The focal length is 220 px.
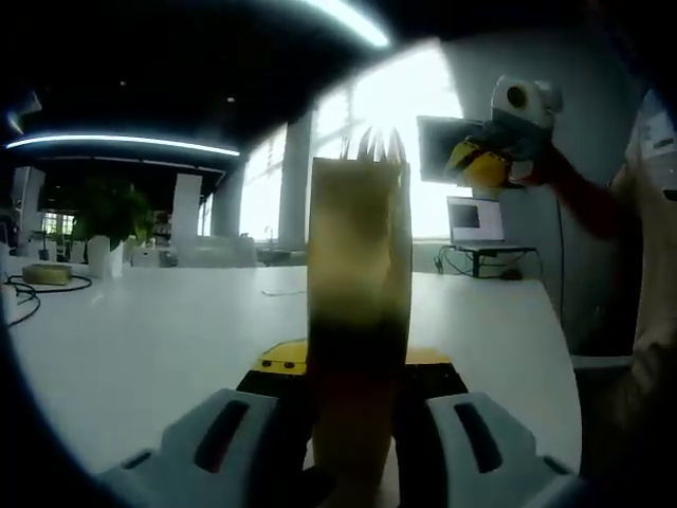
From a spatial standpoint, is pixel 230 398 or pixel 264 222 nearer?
pixel 230 398

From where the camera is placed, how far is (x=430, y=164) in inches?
40.72

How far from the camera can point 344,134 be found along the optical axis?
2310 mm

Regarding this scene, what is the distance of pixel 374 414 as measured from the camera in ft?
0.228

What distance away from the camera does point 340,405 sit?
0.231 feet

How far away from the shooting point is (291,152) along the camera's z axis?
2.979 meters

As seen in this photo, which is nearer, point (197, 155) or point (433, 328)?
point (433, 328)

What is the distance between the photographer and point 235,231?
4.212m

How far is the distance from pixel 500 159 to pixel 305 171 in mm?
2734

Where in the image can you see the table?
[148,339]

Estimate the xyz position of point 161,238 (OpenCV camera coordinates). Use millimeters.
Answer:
(-4720, -256, 4335)

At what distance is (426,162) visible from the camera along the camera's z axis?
1.036m

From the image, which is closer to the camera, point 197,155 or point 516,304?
point 516,304

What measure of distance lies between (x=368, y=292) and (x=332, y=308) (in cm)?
1.3

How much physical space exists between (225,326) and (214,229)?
232.27 inches

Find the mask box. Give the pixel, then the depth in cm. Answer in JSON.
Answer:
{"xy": [358, 307], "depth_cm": 7.3}

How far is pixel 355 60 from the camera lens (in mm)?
2123

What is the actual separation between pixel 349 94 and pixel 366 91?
0.285 metres

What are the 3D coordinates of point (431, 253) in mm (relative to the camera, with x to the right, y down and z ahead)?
(644, 36, 1592)
